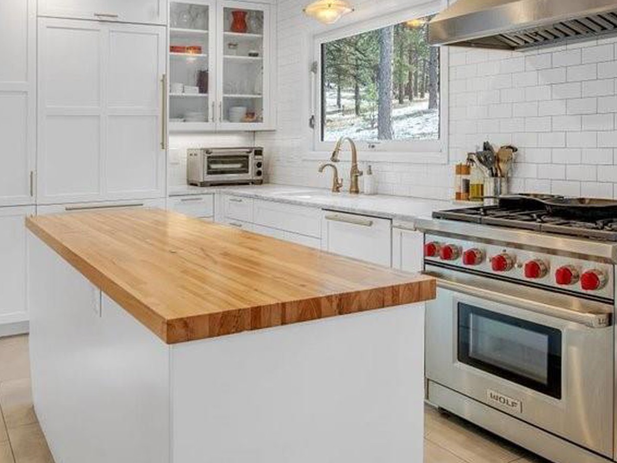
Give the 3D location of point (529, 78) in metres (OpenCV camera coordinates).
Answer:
(1.11, -0.79, 3.32)

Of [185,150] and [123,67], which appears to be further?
[185,150]

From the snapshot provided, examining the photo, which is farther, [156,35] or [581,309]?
[156,35]

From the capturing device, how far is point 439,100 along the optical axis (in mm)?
3918

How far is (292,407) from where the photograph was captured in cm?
146

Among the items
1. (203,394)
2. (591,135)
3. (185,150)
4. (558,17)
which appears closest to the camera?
(203,394)

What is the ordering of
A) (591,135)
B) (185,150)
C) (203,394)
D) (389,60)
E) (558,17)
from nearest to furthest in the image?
(203,394) < (558,17) < (591,135) < (389,60) < (185,150)

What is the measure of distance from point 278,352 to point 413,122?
3.06m

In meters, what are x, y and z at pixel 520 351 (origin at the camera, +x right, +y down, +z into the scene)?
(0.84, 0.47, 2.78)

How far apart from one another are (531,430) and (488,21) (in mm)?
1678

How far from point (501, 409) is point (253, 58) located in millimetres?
3632

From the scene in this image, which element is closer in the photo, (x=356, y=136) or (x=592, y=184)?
(x=592, y=184)

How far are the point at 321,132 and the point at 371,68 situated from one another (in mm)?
748

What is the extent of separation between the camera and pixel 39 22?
13.7ft

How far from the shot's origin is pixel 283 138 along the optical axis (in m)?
5.47

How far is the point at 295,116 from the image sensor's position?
5.29 metres

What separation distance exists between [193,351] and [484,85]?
9.12 ft

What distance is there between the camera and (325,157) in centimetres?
500

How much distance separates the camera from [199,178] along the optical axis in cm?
514

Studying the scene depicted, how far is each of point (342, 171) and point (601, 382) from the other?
2.66 m

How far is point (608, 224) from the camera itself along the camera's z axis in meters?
2.52

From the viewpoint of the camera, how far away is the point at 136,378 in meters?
1.49

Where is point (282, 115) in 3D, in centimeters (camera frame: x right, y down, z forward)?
(-23, -101, 546)
